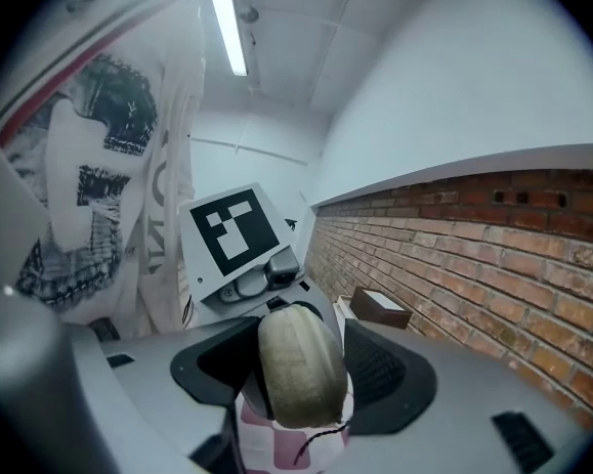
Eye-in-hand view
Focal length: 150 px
1. How far apart, point to point, are the case at pixel (302,369) and the spot at pixel (363,349) (centimeters)?
3.4 cm
2. How much distance separates the camera from the case at pixel (302,369) (centimeters)?
6.7 cm
3. I'd like to know which is nearer the camera: the spot at pixel (359,266) or the spot at pixel (253,186).
The spot at pixel (253,186)
4. Need the closer of the spot at pixel (231,284) and the spot at pixel (359,223) to the camera.
The spot at pixel (231,284)
5. Report the depth value at the spot at pixel (207,188). (in centimeters)
218.9 cm
6. Work out how far the spot at pixel (363,349) is from the camera's viewpoint. (in centimeters)
6.2 cm
7. How far off is the spot at pixel (318,140) from whoever took this picture (centimeters)?
212.3 cm
